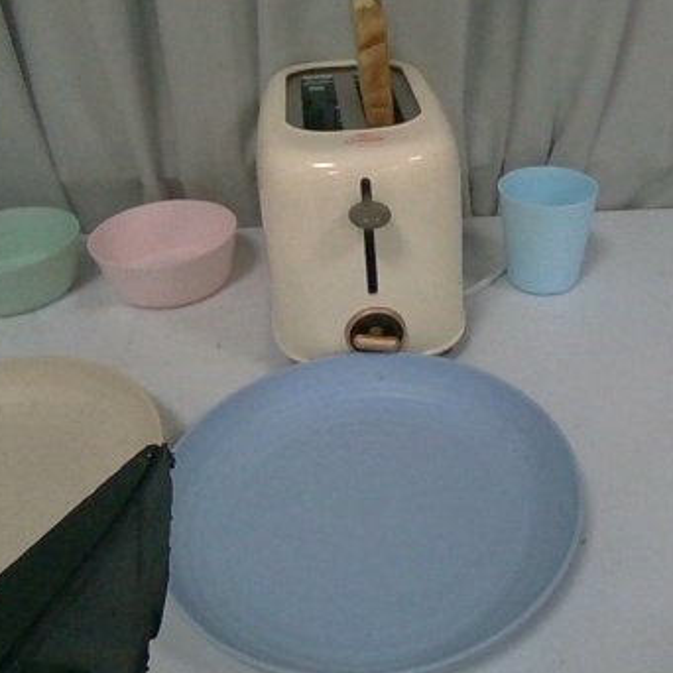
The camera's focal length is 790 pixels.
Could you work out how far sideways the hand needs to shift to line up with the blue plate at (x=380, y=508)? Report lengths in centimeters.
left: 1.7 cm
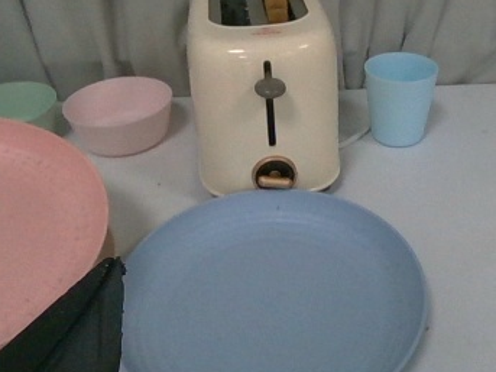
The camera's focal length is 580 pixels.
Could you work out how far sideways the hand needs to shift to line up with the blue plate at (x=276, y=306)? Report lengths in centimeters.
left: 1.7 cm
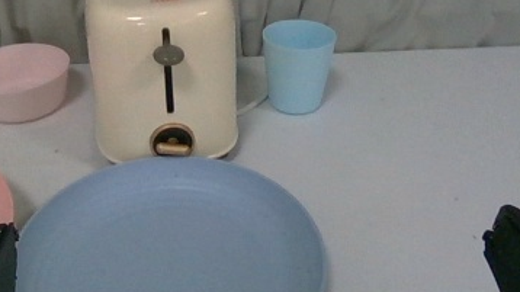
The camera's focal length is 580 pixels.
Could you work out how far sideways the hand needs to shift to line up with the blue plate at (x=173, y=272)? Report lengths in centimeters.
left: 1.5 cm
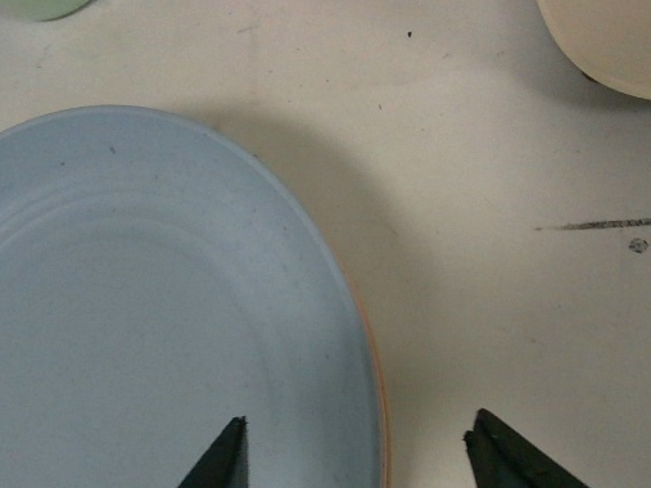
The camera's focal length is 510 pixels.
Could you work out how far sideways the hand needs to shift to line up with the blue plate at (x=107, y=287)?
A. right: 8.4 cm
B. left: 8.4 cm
B. left: 8.4 cm
